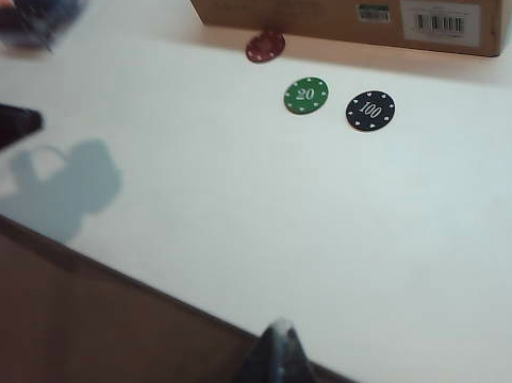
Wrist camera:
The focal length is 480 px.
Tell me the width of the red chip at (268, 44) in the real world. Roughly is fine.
About 4 cm
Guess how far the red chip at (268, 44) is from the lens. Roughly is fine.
About 45 cm
